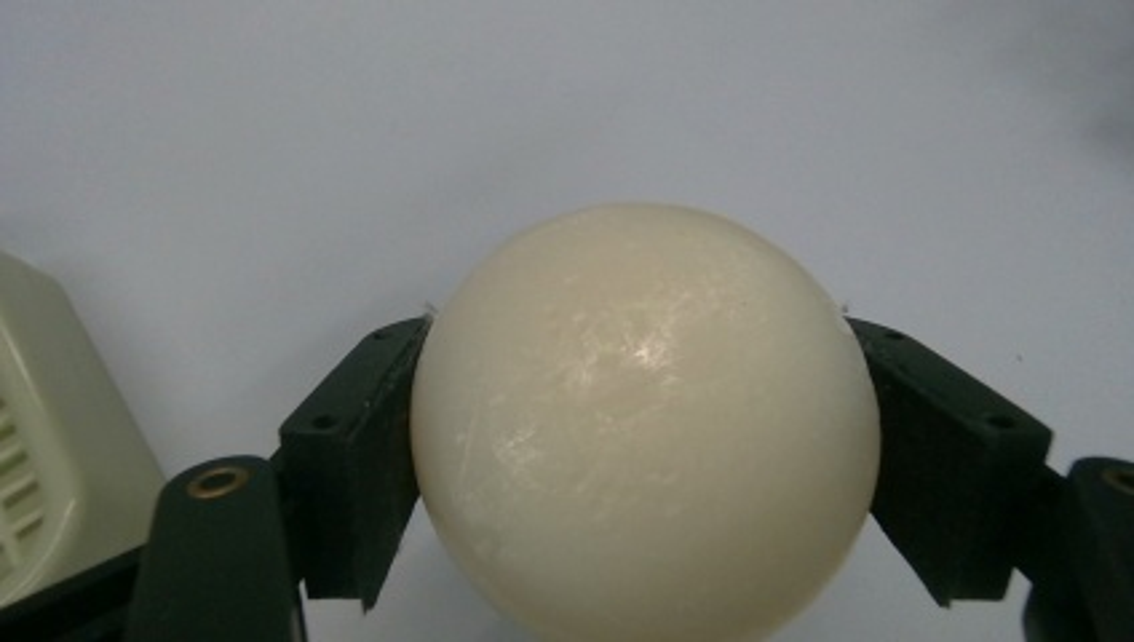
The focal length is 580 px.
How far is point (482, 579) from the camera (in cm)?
7.0
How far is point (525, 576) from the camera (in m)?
0.07
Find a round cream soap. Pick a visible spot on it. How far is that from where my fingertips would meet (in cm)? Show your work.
Where the fingertips would meet: at (616, 359), depth ≈ 11.4 cm
Round cream soap: at (643, 423), depth ≈ 6.9 cm
Forward = object depth - fingertip depth = 6.9 - 11.4 = -4.5 cm
Right of the fingertips ≈ -0.1 cm
Down from the fingertips ≈ 0.5 cm
Straight-line distance = √(forward² + right² + down²) = √((-4.5)² + (-0.1)² + 0.5²) = 4.5 cm
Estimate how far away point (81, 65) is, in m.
0.23
